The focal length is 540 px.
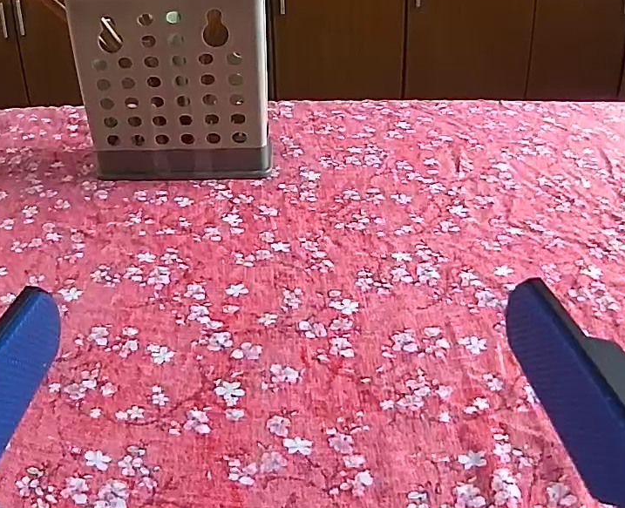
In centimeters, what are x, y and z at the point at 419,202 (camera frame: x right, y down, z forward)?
(7.1, -3.3, 35.4)

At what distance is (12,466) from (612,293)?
306mm

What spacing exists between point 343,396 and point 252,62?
21.2cm

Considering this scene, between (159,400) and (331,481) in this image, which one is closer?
(331,481)

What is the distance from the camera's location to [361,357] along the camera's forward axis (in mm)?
248

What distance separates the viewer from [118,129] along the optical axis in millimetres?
351

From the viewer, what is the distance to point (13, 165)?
38.6cm

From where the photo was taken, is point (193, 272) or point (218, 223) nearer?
point (193, 272)

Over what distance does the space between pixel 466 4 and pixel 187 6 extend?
1.330 metres

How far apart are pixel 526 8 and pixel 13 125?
1.466 meters

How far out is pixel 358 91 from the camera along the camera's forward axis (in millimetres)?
1525

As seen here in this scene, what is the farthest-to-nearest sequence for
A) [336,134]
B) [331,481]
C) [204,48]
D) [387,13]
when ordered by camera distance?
[387,13] > [336,134] > [204,48] > [331,481]

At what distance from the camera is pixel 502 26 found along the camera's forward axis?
143.1 cm

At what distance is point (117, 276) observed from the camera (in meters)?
0.288

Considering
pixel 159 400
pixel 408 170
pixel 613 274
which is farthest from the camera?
pixel 408 170

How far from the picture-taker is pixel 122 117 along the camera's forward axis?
0.345 meters

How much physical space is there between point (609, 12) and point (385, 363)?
5.541 feet

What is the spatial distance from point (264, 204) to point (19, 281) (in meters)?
0.164

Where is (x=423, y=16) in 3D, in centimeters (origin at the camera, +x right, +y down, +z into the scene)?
(32.3, -66.0, 139.5)

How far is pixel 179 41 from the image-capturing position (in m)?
0.312

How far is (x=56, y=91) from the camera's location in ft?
4.646

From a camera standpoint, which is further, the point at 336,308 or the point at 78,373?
the point at 336,308

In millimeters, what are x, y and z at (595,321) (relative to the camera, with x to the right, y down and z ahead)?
(147, 42, 255)
